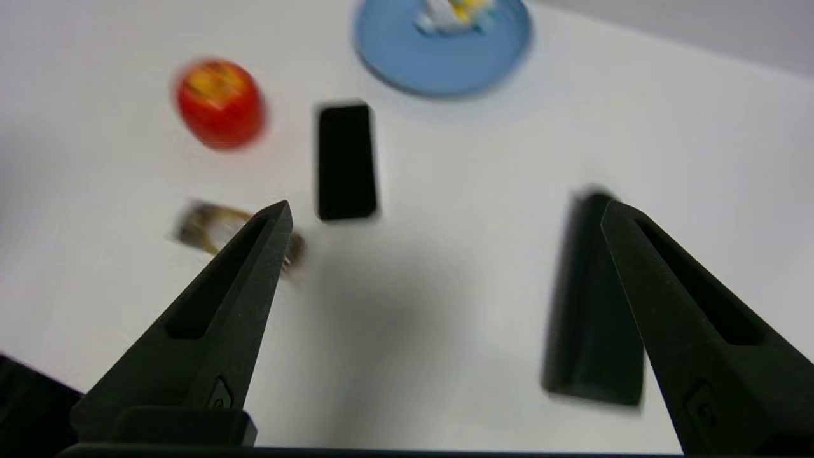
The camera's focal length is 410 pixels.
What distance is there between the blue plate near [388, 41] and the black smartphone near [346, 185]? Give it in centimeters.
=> about 20.9 cm
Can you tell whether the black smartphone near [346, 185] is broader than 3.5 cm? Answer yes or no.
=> yes
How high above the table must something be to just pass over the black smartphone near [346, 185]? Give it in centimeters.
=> about 3.3 cm
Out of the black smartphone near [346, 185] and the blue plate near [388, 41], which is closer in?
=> the black smartphone
